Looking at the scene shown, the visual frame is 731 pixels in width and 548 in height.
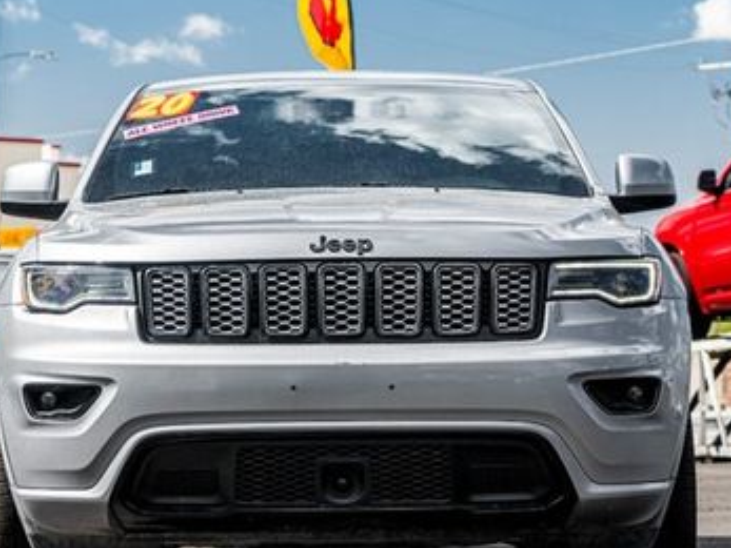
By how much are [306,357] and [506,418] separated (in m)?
0.59

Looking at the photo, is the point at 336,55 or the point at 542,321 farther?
the point at 336,55

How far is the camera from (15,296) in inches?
235

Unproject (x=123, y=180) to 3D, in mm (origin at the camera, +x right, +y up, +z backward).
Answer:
(-828, 320, -6919)

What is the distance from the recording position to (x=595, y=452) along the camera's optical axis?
227 inches

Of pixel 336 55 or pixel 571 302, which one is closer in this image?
pixel 571 302

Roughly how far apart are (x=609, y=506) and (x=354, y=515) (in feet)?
2.43

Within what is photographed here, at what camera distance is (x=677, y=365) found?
5.98 metres

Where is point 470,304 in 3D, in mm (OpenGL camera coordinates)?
(302, -88, -5805)

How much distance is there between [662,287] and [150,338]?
1524 millimetres

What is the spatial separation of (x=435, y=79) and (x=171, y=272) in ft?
6.59

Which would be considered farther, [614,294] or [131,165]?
[131,165]

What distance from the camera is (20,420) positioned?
229 inches

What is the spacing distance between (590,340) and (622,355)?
0.10 meters

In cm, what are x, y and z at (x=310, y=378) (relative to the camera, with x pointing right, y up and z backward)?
(-15, -29, -563)

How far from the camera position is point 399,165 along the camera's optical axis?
6903 mm

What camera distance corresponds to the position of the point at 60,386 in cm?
574

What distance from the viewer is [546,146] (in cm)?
709

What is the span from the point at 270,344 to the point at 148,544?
693 mm

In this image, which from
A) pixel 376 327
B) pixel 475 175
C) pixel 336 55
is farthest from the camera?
pixel 336 55

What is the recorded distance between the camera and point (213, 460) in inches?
224

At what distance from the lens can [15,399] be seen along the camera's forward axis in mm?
5836

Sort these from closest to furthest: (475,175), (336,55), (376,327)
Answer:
(376,327), (475,175), (336,55)
